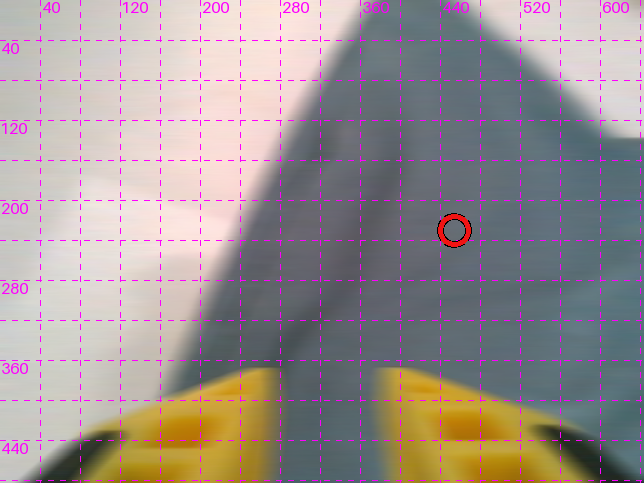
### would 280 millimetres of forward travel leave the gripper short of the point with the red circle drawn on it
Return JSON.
{"estimate": false}

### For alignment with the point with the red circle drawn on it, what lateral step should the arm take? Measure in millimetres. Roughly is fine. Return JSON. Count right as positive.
{"right_mm": 65}

